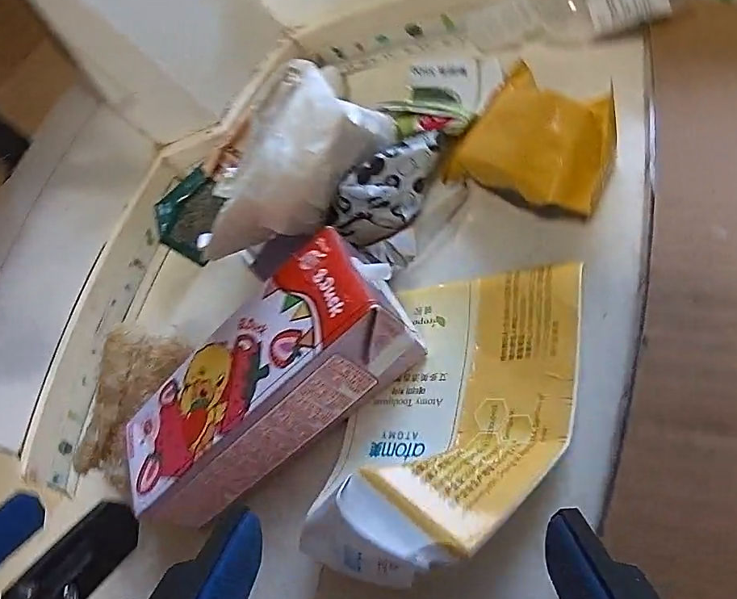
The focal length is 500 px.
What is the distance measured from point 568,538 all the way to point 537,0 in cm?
28.9

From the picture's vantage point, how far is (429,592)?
0.134 metres

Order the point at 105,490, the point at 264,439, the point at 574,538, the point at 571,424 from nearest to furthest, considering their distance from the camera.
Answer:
the point at 574,538
the point at 571,424
the point at 264,439
the point at 105,490

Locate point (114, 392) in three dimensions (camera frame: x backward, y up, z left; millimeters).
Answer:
(-229, -42, 128)

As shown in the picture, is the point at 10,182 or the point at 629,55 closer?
the point at 629,55

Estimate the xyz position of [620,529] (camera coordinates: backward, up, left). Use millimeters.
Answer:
(-113, -59, -68)

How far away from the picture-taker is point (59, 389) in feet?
1.077

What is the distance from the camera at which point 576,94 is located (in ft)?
0.696

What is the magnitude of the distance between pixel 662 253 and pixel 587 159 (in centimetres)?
4.4

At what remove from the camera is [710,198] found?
14.5 centimetres

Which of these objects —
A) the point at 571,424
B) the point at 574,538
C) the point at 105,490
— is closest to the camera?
the point at 574,538

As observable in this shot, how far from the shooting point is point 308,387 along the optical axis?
168 millimetres

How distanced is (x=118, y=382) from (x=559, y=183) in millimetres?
218

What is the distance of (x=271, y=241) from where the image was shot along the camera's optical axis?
226 mm

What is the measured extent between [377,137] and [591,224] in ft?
0.323

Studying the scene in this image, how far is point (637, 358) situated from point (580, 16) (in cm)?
20.8

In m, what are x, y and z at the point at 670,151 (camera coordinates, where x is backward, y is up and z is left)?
(-0.165, 0.062, -0.114)

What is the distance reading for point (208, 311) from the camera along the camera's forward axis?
278mm

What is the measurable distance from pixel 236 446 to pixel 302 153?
0.115 m

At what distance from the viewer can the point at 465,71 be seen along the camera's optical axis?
0.809ft

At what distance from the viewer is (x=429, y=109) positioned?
236mm

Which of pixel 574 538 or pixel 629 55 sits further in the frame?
pixel 629 55

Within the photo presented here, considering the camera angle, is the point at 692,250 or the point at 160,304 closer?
the point at 692,250
